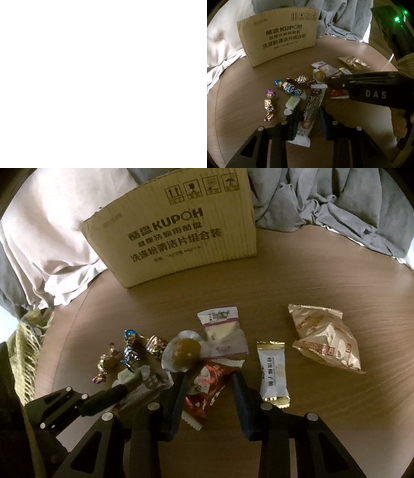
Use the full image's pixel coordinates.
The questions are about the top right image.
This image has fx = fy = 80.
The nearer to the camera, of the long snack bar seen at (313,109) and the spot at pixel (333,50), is the long snack bar seen at (313,109).
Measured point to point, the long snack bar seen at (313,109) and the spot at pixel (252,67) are 0.211 m apart.
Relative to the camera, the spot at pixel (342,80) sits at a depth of 0.107 m.
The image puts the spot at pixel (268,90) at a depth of 0.129 m.
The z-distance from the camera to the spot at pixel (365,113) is 0.126 m.
